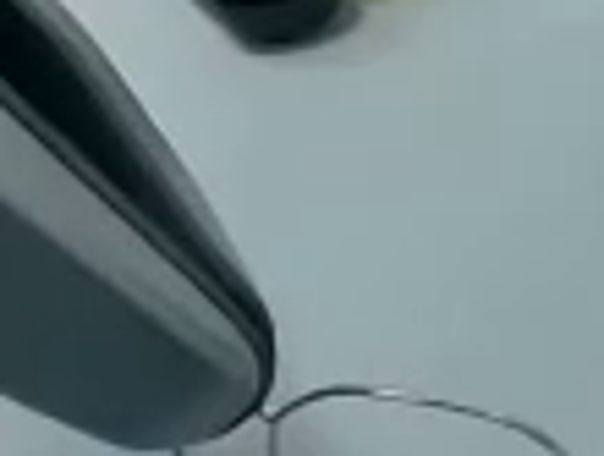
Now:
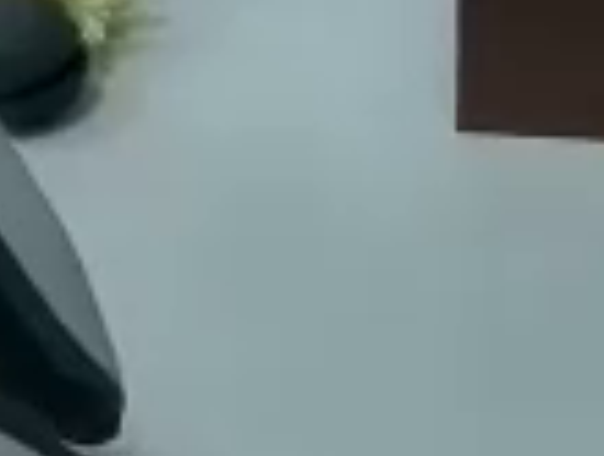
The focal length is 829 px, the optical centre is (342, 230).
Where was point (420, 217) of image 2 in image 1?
out of view
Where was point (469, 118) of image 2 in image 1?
out of view
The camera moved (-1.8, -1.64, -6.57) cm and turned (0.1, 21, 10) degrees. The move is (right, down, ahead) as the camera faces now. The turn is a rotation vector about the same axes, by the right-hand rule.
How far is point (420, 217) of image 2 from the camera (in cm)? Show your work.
In image 1: out of view, so can't triangulate
Estimated depth: about 33.2 cm
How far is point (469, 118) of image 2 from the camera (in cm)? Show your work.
In image 1: out of view, so can't triangulate
Estimated depth: about 37.5 cm
